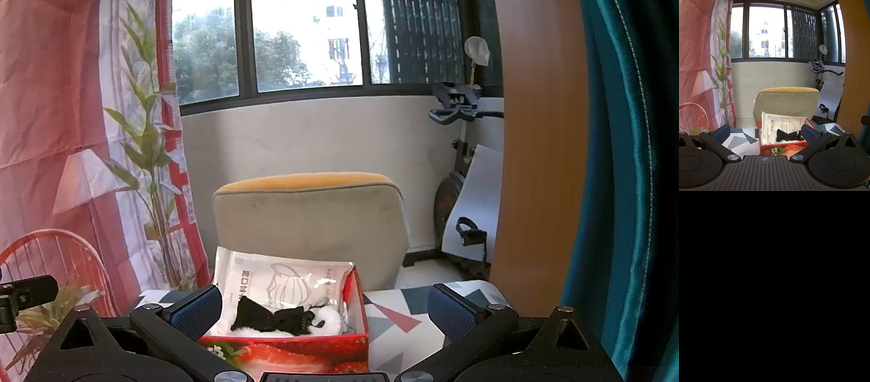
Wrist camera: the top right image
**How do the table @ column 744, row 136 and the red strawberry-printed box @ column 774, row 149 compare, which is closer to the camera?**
The red strawberry-printed box.

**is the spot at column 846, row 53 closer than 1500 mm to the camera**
Yes.

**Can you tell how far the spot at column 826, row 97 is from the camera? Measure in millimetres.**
Approx. 1385 mm.

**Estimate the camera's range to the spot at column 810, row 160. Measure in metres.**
Approx. 0.054 m.

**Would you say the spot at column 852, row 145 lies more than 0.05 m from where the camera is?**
Yes.

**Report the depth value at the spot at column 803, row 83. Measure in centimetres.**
Approx. 188.9 cm.

